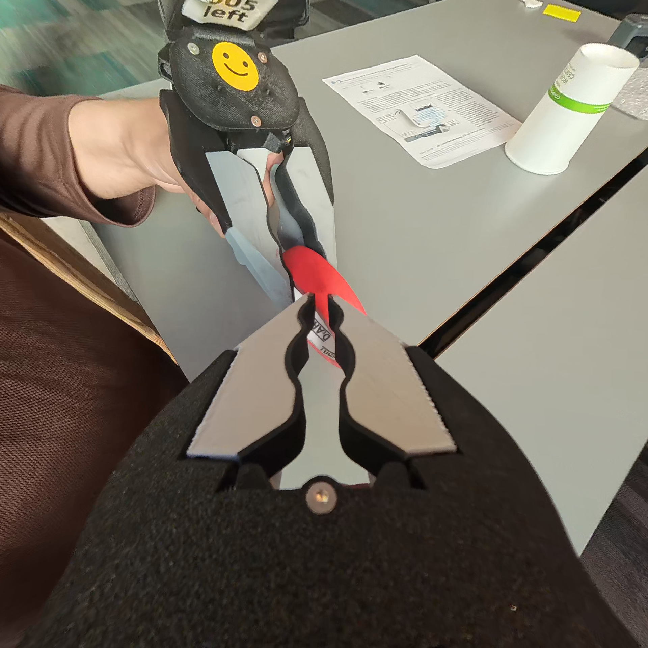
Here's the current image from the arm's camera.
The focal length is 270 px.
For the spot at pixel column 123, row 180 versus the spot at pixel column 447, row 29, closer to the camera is the spot at pixel column 123, row 180.
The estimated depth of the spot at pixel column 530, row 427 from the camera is 226mm.
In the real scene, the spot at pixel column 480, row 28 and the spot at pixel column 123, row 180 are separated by 825mm, point to point.
